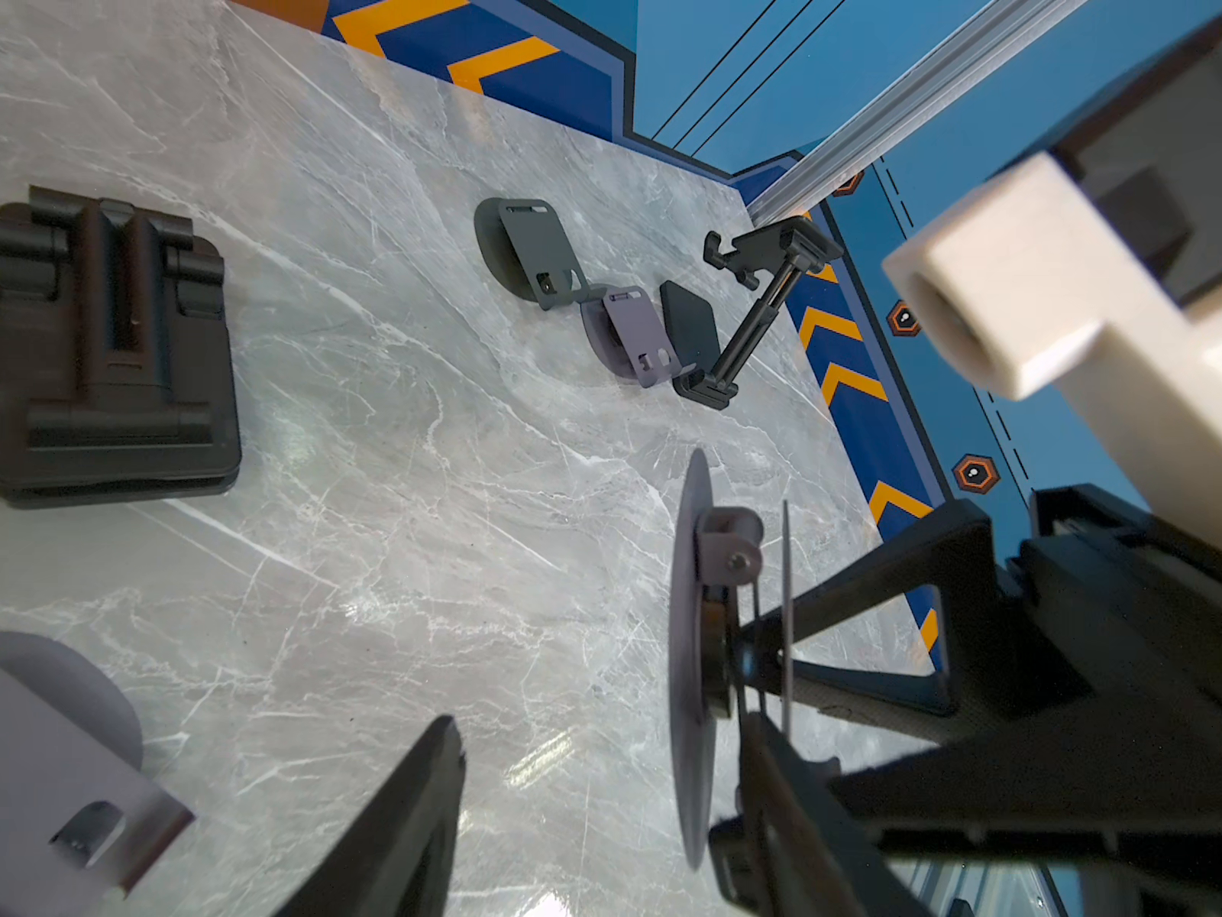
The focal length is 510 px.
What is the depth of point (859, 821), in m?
0.085
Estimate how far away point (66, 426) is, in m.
0.168
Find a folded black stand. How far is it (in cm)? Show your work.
Location: (109, 350)
Edges: (92, 198), (115, 499)
Apparent size = sqrt((115 - 92)^2 + (499 - 198)^2) = 302 px
Actual size: about 11.0 cm
Distance = focal length * actual size / apparent size = 510 * 11.0 / 302 = 18.6 cm
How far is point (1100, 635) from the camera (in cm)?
9.9
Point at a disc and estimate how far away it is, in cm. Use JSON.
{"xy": [687, 675], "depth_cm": 10.5}
